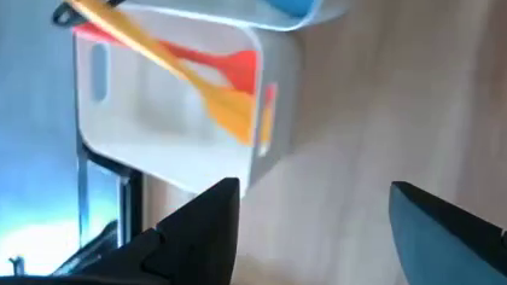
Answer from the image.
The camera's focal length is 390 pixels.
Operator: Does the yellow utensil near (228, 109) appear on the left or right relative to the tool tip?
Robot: left
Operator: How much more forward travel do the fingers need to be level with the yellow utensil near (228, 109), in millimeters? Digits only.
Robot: 247
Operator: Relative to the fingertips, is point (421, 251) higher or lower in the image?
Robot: lower
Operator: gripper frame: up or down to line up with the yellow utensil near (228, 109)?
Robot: down
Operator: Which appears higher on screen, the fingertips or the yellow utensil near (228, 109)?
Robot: the yellow utensil near (228, 109)
